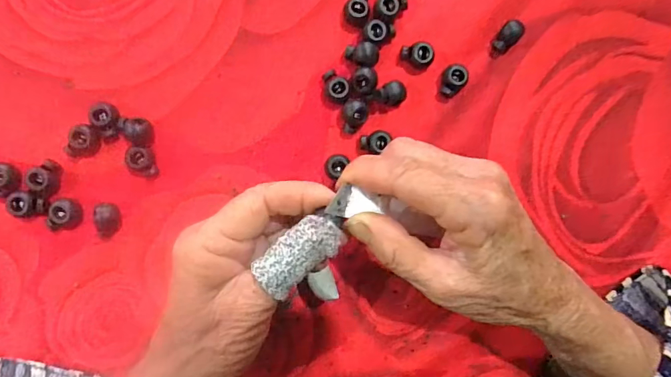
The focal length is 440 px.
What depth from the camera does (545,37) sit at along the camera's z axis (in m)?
0.275

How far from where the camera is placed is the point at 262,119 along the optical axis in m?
0.265

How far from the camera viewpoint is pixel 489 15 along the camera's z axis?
27.1 centimetres

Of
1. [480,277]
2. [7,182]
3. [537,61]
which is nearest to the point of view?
[480,277]

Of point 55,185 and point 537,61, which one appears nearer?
point 55,185

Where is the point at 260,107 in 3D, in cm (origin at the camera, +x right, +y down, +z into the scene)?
(-4.5, -4.9, 26.5)

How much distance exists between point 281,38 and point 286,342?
0.181 meters

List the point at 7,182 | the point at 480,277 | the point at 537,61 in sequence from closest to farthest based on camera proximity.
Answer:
the point at 480,277, the point at 7,182, the point at 537,61

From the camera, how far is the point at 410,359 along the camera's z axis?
0.267 metres

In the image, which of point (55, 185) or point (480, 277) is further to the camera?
point (55, 185)

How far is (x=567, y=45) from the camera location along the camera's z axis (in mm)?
278

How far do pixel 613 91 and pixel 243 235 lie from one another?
0.245 meters

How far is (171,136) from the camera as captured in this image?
0.852ft

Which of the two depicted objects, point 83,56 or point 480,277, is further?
point 83,56

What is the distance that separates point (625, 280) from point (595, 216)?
4.8 cm

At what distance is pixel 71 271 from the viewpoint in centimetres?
25.7

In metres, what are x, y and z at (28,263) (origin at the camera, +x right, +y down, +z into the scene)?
(-0.175, 0.043, 0.253)

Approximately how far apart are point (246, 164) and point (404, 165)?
0.105m

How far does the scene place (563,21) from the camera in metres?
0.276

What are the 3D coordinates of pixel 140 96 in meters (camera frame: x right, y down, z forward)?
(-0.113, -0.053, 0.258)

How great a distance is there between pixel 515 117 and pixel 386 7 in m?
0.104

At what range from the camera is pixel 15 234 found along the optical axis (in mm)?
252
